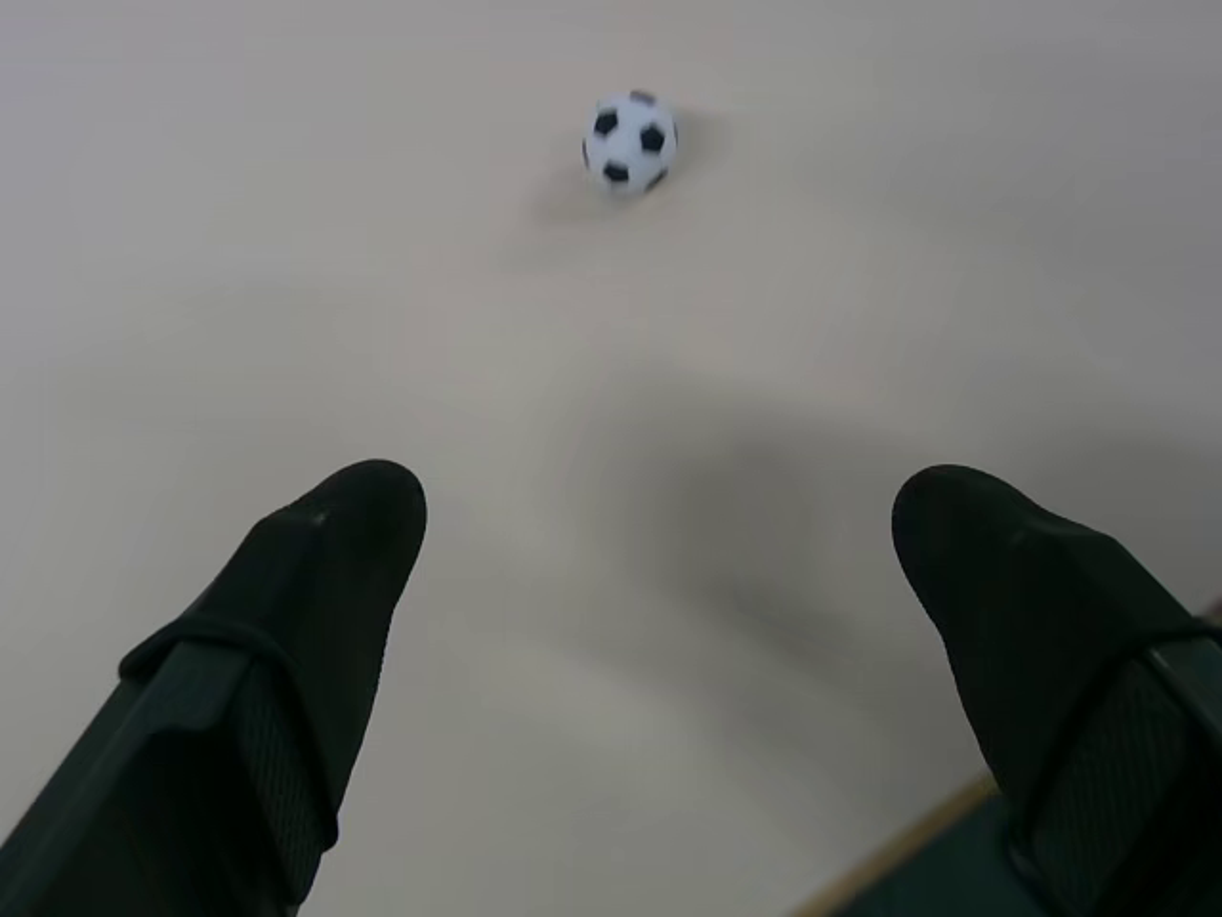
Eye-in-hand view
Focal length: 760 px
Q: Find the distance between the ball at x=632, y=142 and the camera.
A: approximately 18.6 cm
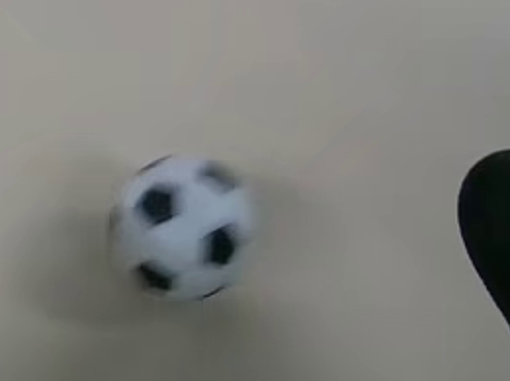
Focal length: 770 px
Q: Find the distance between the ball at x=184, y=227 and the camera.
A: approximately 11.7 cm
